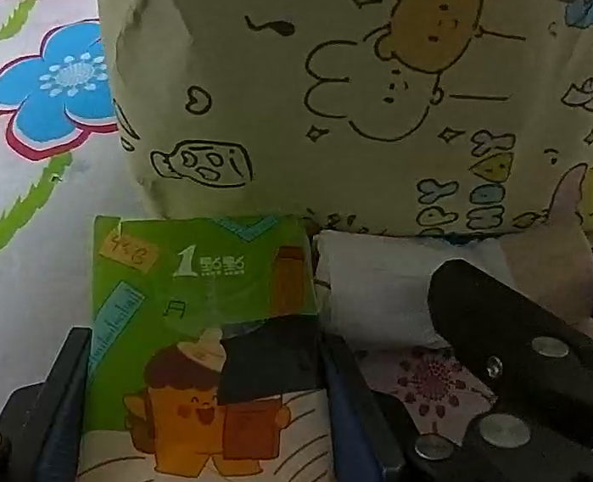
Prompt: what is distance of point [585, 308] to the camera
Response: 13.3 centimeters.

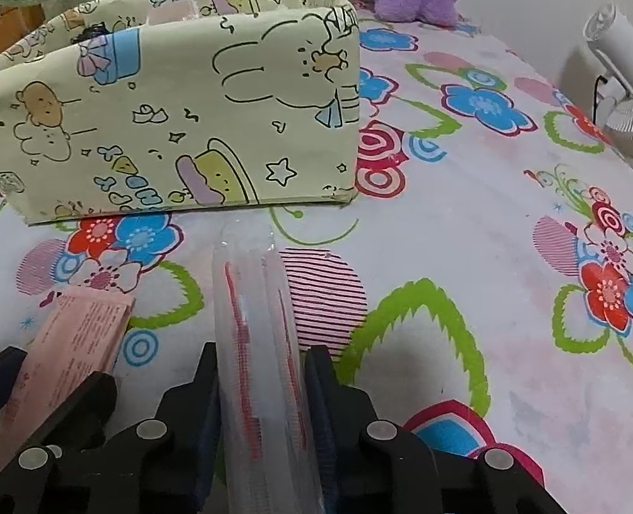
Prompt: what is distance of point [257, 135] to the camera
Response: 15.8 centimeters.

